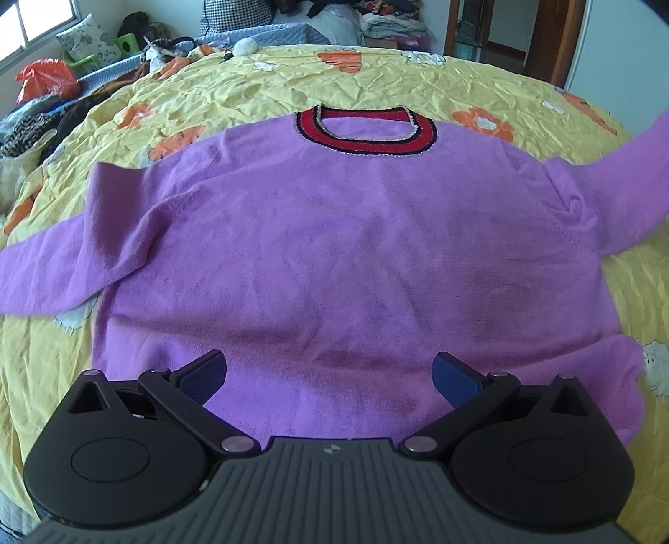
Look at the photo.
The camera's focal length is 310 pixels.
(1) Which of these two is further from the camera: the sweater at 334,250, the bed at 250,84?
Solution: The bed, it's more distant.
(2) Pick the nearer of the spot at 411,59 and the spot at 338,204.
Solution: Looks like the spot at 338,204.
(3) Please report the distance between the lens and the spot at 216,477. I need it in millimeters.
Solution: Roughly 48 mm from the viewpoint.
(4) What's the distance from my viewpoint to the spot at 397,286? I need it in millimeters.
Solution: Somewhere near 231 mm.
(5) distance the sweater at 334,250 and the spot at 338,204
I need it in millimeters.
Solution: Just about 53 mm.
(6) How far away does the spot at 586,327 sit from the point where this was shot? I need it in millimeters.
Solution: Roughly 202 mm from the viewpoint.
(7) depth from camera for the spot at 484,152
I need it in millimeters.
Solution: Around 324 mm.
